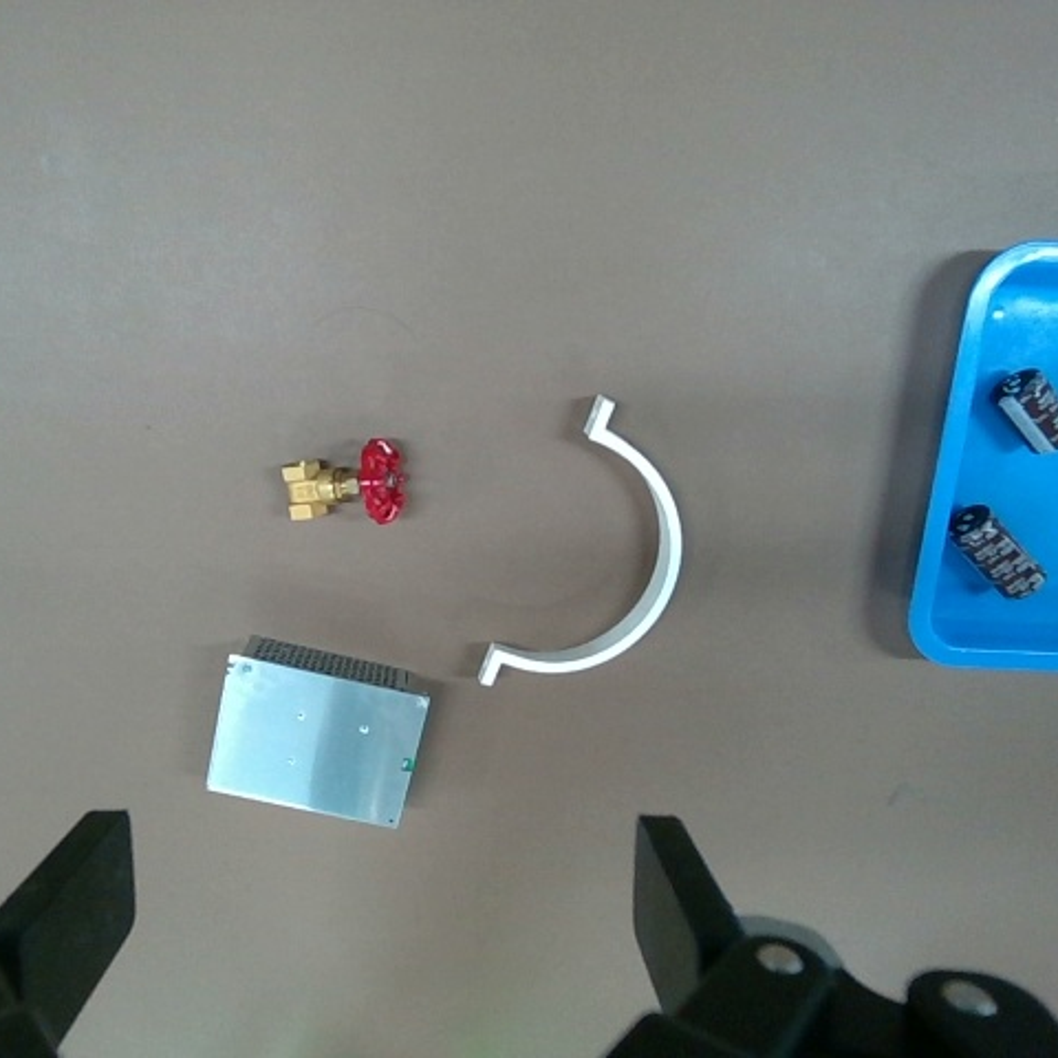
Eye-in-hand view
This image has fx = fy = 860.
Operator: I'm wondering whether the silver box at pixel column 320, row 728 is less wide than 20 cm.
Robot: Yep
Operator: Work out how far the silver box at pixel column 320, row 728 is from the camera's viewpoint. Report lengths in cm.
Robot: Approximately 54.8 cm
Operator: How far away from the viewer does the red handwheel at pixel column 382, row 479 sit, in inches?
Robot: Approximately 20.0 in
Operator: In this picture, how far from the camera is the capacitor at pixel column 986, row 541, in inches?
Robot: Approximately 20.9 in
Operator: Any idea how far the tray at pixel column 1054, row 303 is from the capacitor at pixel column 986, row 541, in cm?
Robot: Approximately 15.3 cm
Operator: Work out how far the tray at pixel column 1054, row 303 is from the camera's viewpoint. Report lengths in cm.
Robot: Approximately 52.5 cm
